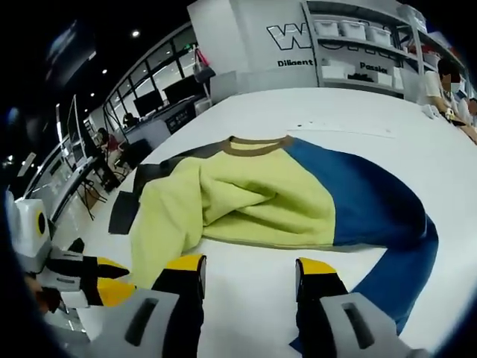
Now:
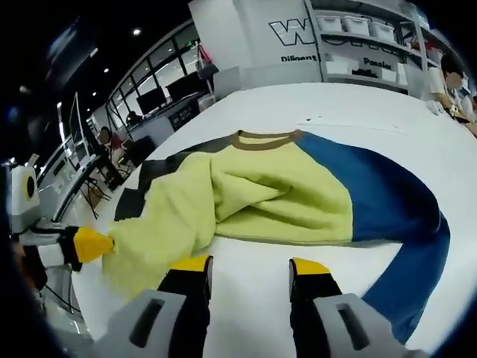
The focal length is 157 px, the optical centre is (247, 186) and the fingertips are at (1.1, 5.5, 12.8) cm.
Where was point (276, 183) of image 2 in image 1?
[263, 189]
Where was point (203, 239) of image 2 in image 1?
[191, 240]
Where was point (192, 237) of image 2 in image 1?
[182, 239]
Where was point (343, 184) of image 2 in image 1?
[327, 190]
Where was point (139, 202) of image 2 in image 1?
[133, 205]
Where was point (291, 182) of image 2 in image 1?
[276, 188]
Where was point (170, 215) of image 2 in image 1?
[162, 217]
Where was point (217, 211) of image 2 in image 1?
[204, 215]
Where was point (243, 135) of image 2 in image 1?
[235, 141]
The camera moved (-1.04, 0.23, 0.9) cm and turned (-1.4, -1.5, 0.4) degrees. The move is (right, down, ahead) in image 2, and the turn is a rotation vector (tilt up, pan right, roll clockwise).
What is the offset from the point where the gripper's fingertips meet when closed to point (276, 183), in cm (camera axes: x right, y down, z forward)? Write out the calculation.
Match in image 1: (263, 189)
Lens distortion: small
Without the rotation = (263, 189) rotated by (1.4, 1.5, -0.4) degrees = (267, 185)
Shift in x = 267 - 276 = -9 px, too small to triangulate
Depth ≈ 17.1 cm
Right of the camera = (x - centre x) · depth / focal length = (276 - 247) · 17.1 / 157 = 3.2 cm
Down from the camera = (y - centre y) · depth / focal length = (183 - 186) · 17.1 / 157 = -0.3 cm
From the fingertips = (right, down, depth) - fingertips = (3.2, -0.3, 17.1) - (1.1, 5.5, 12.8) = (2.1, -5.8, 4.3) cm
Would closing now pinch that exact spot? no
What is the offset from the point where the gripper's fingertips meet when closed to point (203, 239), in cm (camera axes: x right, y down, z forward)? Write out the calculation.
Match in image 1: (191, 240)
Lens distortion: small
Without the rotation = (191, 240) rotated by (1.4, 1.5, -0.4) degrees = (196, 236)
Shift in x = 196 - 203 = -7 px, too small to triangulate
Depth ≈ 14.6 cm
Right of the camera ≈ -4.4 cm
Down from the camera ≈ 5.2 cm
From the fingertips = (right, down, depth) - fingertips = (-4.4, 5.2, 14.6) - (1.1, 5.5, 12.8) = (-5.5, -0.3, 1.8) cm
Would closing now pinch that exact spot? no
